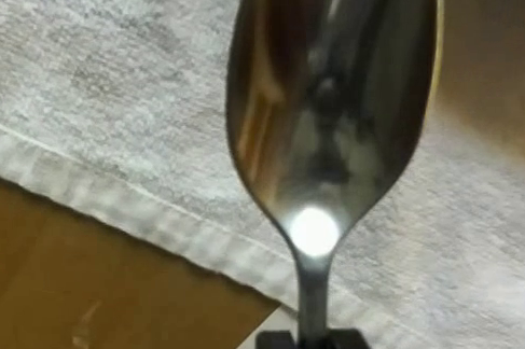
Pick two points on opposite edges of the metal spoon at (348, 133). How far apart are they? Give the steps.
True size ≈ 3.9 cm
Edges: (226, 112), (415, 145)
Apparent size = sqrt((415 - 226)^2 + (145 - 112)^2) = 192 px
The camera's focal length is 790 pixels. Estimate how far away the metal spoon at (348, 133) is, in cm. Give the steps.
Distance = focal length * true size / apparent size = 790 * 3.9 / 192 = 16.0 cm
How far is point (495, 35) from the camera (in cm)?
24.6
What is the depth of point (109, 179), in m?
0.26
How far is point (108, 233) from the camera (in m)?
0.27
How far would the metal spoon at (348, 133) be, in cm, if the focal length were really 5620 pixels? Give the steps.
Distance = focal length * true size / apparent size = 5620 * 3.9 / 192 = 114.2 cm
